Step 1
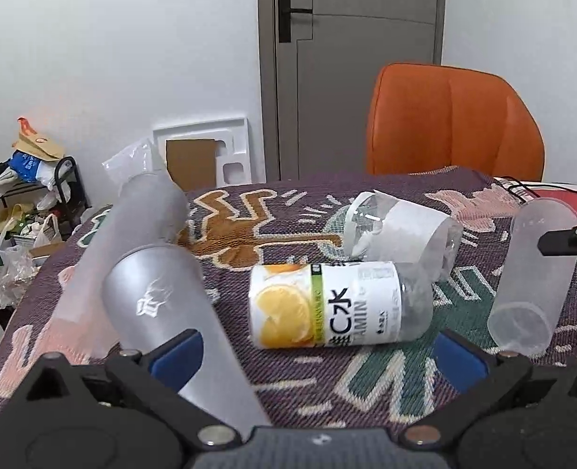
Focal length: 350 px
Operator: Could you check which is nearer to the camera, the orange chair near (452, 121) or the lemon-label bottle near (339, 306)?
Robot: The lemon-label bottle is nearer.
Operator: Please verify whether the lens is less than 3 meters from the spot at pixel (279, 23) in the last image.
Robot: yep
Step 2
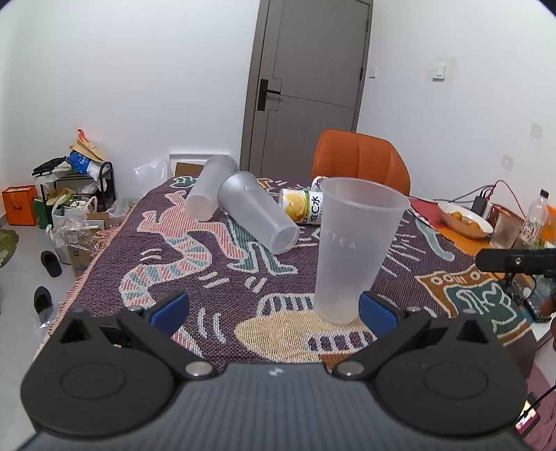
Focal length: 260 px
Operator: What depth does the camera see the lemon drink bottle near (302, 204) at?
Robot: 0.45 meters from the camera.
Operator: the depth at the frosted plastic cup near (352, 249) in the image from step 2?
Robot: 0.22 meters or so.
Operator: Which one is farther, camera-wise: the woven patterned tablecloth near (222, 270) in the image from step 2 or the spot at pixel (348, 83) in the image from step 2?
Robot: Farther: the spot at pixel (348, 83) in the image from step 2
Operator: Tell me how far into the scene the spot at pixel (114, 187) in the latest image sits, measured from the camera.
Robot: 1.68 meters.
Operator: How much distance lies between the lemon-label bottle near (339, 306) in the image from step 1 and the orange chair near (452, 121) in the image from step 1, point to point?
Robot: About 0.67 meters.
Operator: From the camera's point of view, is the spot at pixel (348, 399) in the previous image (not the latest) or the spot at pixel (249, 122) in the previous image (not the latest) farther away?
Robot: It's the spot at pixel (249, 122) in the previous image (not the latest).
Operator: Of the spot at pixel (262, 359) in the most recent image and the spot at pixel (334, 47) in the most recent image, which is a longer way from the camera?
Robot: The spot at pixel (334, 47) in the most recent image is the farther one.
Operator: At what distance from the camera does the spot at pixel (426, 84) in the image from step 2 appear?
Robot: About 1.05 meters from the camera.
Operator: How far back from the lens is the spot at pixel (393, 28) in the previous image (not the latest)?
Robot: Depth: 1.37 meters.
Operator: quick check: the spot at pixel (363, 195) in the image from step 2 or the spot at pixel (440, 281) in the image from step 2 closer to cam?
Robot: the spot at pixel (363, 195) in the image from step 2
